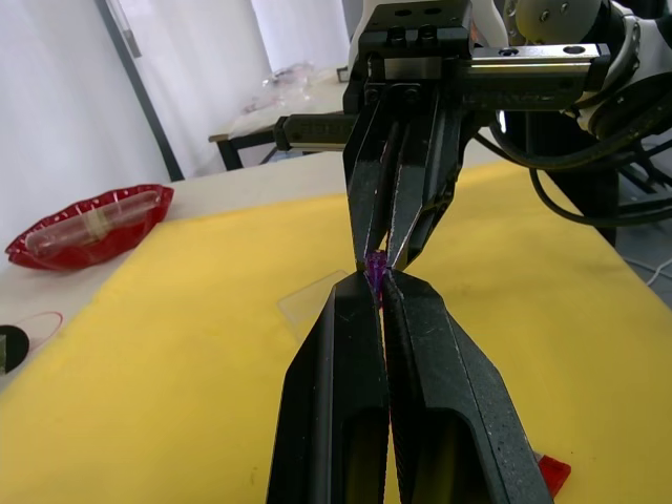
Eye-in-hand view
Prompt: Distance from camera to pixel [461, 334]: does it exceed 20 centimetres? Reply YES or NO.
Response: NO

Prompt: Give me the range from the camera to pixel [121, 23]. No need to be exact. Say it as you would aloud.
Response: one hundred twelve centimetres

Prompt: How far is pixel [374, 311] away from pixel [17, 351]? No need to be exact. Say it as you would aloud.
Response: forty-six centimetres

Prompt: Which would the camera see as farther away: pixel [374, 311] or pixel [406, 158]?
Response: pixel [406, 158]

